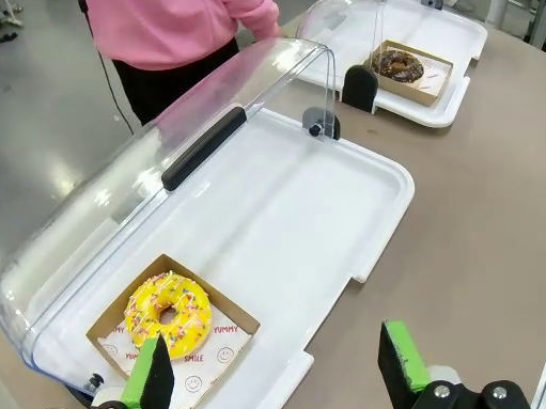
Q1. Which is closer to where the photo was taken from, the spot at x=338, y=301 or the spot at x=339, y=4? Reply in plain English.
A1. Looks like the spot at x=338, y=301.

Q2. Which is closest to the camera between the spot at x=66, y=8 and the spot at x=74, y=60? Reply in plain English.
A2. That's the spot at x=74, y=60.

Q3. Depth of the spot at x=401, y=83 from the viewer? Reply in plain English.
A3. Roughly 0.602 metres.

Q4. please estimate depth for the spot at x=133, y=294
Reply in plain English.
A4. Roughly 0.400 metres from the viewpoint.

